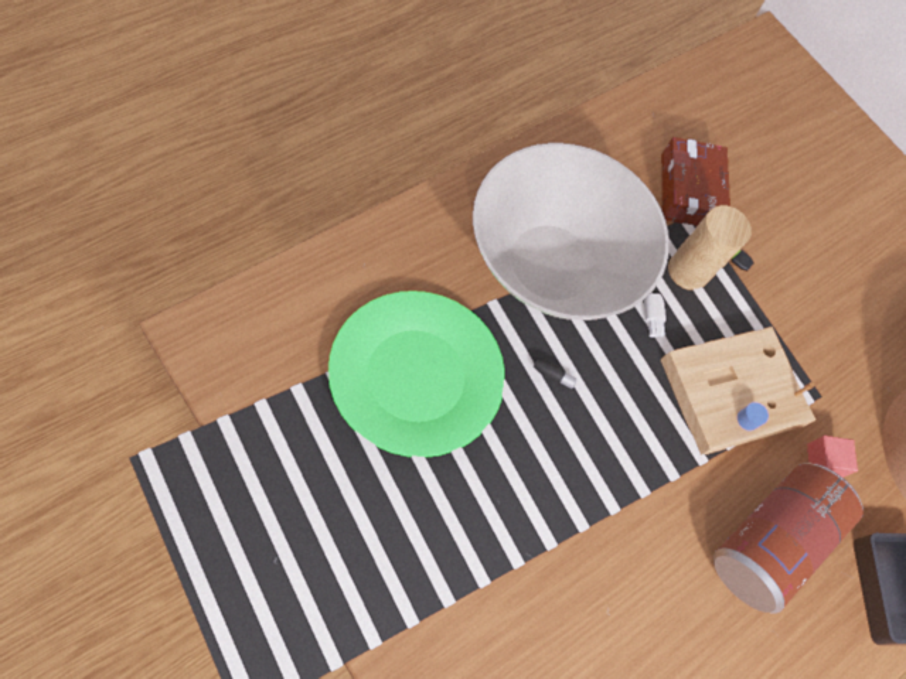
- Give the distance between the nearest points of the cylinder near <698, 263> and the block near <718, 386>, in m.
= 0.062
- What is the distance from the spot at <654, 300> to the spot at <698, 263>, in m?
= 0.053
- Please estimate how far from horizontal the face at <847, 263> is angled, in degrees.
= 0
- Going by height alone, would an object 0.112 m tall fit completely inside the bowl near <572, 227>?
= no
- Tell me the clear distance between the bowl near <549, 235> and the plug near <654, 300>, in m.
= 0.039
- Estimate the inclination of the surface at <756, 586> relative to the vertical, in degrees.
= 1
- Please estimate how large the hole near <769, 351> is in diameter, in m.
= 0.013
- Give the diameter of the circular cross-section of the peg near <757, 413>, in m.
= 0.021
